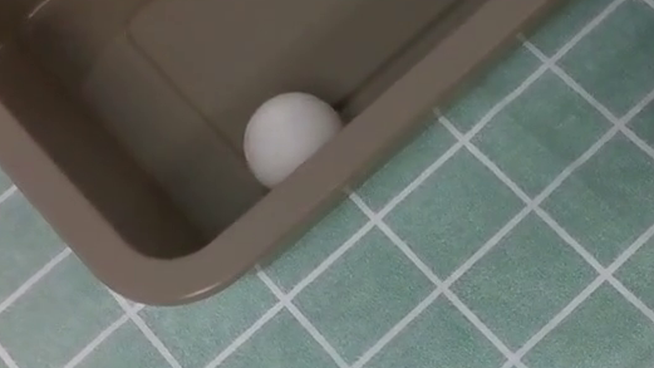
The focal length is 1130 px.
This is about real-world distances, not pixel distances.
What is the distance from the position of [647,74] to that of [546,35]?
43 mm

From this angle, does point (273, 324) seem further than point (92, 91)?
No

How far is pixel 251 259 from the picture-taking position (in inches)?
13.70

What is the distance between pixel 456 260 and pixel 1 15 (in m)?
0.220

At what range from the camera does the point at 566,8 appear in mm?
459

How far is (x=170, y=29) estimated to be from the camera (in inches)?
19.12

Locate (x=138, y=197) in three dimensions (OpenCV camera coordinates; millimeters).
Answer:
(-71, 5, 437)

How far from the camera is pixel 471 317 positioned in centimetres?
41.8

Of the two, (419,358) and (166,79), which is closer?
(419,358)

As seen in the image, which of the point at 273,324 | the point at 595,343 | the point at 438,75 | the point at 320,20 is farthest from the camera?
the point at 320,20

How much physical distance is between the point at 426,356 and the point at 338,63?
12.6 centimetres

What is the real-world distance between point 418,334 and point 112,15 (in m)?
0.194

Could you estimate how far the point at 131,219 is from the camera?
0.391m

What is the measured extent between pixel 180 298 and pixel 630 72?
20.6cm

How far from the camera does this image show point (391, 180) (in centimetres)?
44.6

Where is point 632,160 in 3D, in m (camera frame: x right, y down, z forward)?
(0.117, -0.009, 0.428)

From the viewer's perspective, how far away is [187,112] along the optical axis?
0.469 metres

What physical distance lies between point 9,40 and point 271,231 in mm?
196

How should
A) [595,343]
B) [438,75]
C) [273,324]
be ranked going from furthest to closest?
[273,324] → [595,343] → [438,75]

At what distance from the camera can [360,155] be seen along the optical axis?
35.0 centimetres

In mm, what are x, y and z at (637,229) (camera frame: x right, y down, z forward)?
(116, 17, 418)

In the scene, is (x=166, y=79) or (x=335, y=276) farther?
(x=166, y=79)

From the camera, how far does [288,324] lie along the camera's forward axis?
43.2 cm
